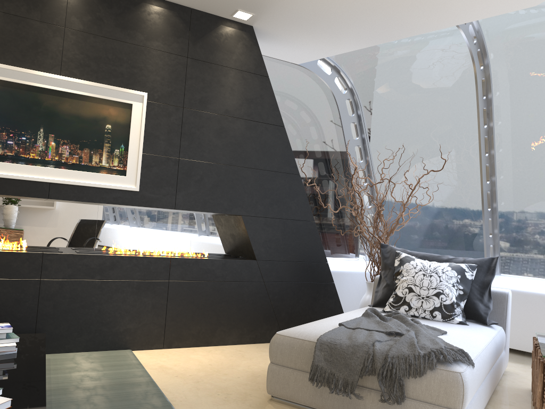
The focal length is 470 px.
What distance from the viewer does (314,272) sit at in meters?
4.62

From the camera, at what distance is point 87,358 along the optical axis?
3.48 m

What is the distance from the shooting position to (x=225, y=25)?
4206 mm

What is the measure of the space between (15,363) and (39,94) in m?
1.92

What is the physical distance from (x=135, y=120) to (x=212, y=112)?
677 millimetres

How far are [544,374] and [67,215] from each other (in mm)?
3630

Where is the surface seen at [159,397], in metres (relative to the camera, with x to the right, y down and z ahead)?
(-0.67, 1.15, 2.81)

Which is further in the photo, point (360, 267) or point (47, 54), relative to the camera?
point (360, 267)

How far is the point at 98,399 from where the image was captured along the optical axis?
8.88 feet

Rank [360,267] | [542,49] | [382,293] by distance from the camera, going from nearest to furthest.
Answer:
1. [382,293]
2. [542,49]
3. [360,267]

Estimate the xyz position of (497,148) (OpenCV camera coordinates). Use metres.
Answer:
(2.40, -0.60, 5.02)

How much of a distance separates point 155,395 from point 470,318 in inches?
94.1

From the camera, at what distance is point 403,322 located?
10.3 feet

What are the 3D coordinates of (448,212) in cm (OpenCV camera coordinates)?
(206, 9, 553)

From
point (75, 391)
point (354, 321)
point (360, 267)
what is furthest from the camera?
point (360, 267)

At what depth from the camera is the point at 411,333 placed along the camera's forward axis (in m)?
2.70

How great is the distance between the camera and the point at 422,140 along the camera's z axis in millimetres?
5556

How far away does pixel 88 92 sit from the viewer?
143 inches

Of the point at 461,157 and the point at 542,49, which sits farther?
the point at 461,157

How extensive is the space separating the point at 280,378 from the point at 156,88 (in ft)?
8.15

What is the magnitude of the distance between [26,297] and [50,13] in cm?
212

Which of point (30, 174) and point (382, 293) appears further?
point (382, 293)

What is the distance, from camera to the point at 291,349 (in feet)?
9.36
